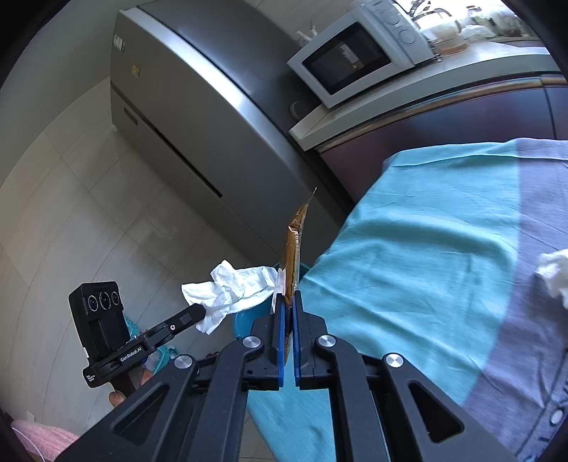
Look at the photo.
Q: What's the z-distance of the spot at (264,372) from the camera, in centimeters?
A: 6.8
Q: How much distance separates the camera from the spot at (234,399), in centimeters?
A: 5.1
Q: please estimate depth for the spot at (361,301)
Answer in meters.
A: 0.200
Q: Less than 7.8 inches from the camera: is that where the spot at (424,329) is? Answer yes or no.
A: Yes.
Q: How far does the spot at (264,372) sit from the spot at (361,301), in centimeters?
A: 15.6
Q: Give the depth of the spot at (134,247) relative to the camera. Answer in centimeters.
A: 111.0
